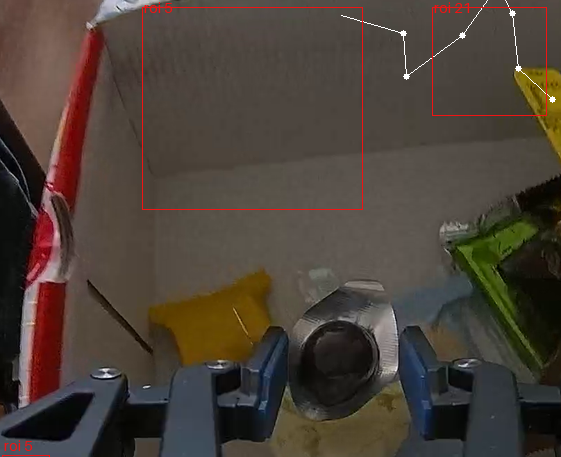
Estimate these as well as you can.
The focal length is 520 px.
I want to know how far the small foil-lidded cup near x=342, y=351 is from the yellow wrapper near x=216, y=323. Somewhere around 8 centimeters.
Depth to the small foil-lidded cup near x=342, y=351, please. I'd say 15 centimeters.
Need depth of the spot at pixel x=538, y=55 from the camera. 23 centimeters, roughly.
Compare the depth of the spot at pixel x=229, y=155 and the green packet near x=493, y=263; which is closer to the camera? The green packet near x=493, y=263 sits closer.
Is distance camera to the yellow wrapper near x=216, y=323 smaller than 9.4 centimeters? nope
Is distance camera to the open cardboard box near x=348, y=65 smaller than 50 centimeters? yep
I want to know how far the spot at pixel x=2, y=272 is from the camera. Maybe 50 centimeters.
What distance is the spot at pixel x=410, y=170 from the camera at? 27 centimeters, roughly.
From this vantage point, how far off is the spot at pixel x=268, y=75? I'd say 23 centimeters.
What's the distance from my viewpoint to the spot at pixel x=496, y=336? Roughly 22 centimeters from the viewpoint.
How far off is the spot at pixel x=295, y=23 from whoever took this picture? That's 21 centimeters.
